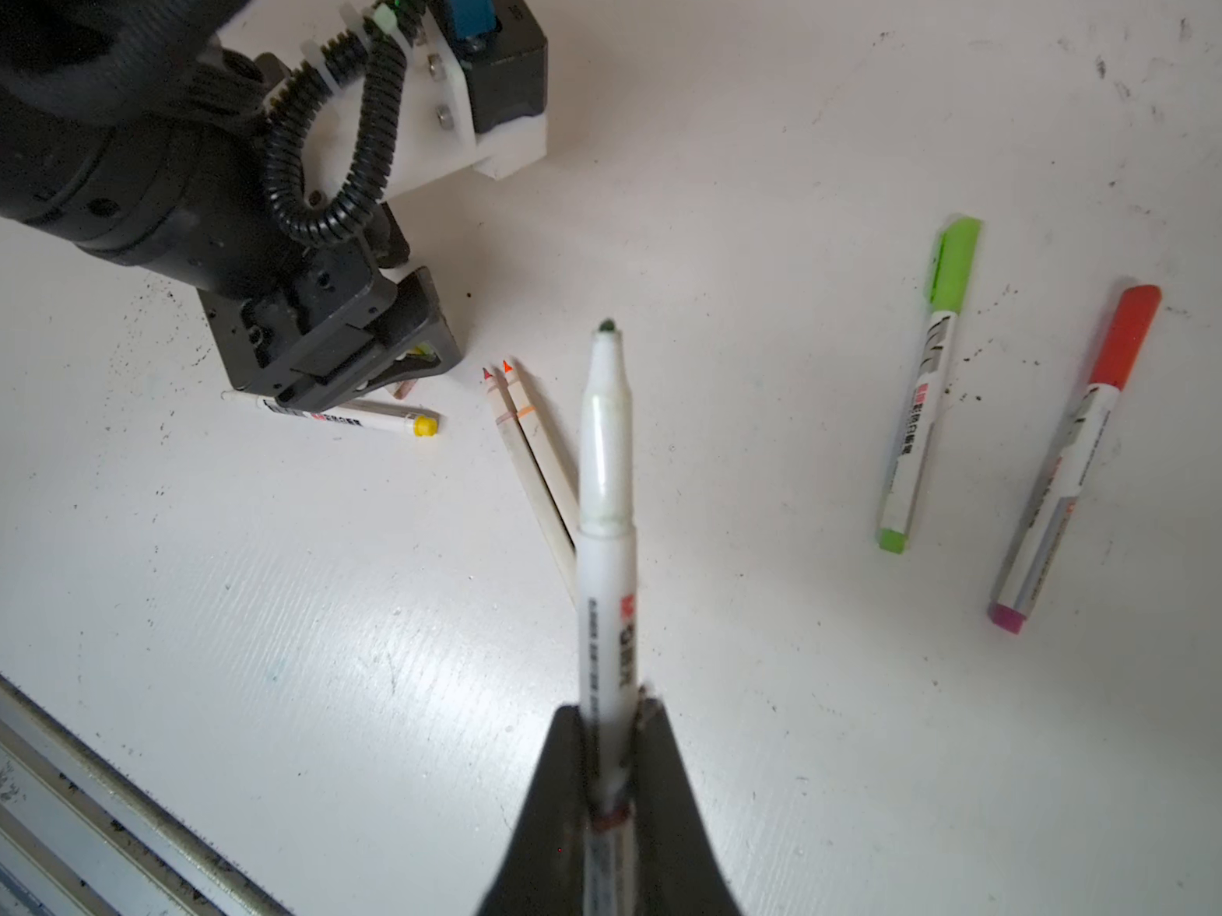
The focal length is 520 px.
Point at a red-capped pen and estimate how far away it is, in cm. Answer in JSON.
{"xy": [1069, 459], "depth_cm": 20.8}
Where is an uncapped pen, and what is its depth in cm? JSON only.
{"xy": [604, 508], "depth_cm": 7.8}
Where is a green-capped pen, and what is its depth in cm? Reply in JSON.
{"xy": [928, 387], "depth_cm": 22.2}
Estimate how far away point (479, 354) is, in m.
0.273
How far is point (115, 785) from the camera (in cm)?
26.7
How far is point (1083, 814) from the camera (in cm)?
19.6
